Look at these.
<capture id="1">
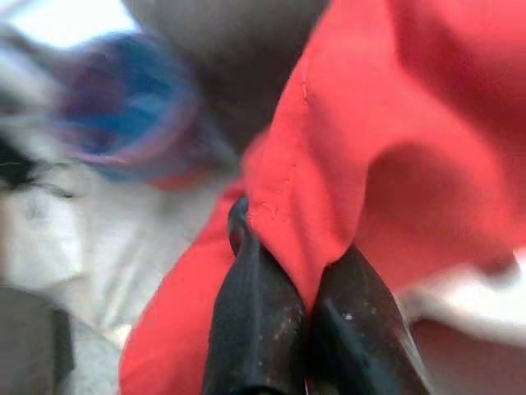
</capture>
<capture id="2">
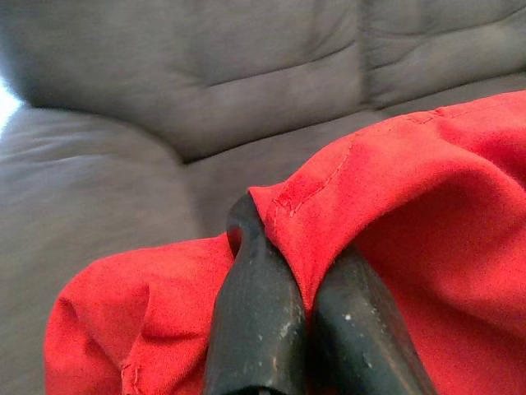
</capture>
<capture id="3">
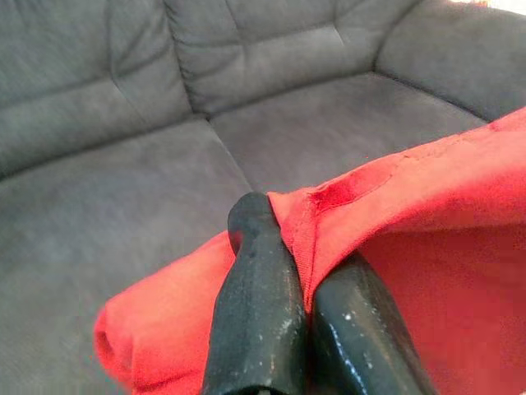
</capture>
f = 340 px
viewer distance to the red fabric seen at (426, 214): 7 cm
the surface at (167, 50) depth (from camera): 70 cm
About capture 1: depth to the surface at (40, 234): 82 cm
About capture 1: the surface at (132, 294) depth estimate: 74 cm
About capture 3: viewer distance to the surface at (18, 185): 62 cm
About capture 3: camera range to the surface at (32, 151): 65 cm
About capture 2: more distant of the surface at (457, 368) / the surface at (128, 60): the surface at (128, 60)
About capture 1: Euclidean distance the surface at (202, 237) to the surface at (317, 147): 7 cm
